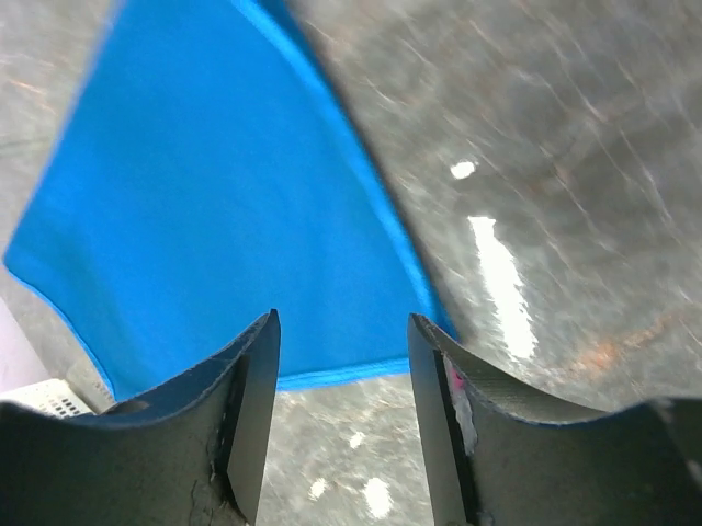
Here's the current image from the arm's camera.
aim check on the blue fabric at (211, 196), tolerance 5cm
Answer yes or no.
no
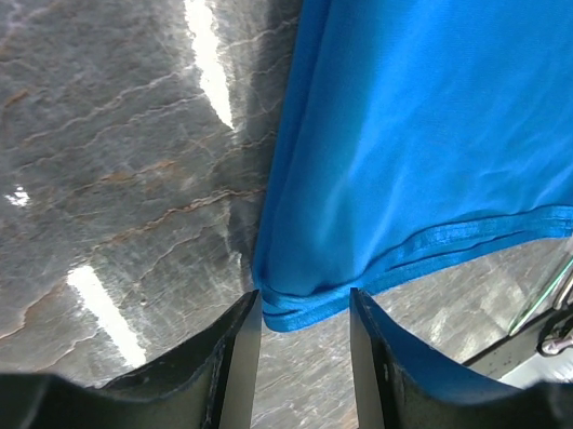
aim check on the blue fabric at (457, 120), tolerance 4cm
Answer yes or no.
no
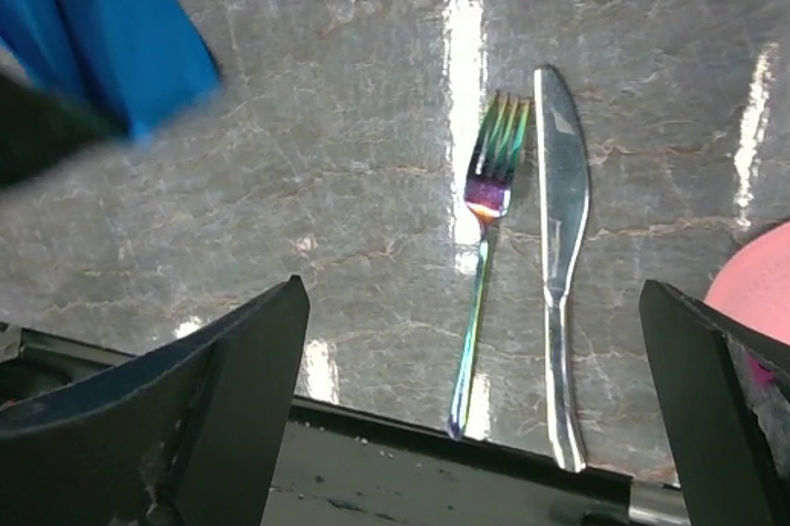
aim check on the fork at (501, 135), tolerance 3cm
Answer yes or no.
no
